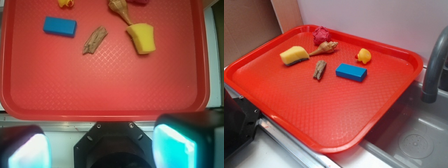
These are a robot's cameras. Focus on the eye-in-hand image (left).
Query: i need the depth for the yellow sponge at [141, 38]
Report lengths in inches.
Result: 10.4 inches
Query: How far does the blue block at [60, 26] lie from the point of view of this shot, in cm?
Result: 26.9 centimetres
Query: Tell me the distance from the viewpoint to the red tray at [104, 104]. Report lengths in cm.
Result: 28.0 centimetres
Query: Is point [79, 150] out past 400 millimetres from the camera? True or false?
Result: false
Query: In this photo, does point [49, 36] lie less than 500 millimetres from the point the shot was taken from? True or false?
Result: true
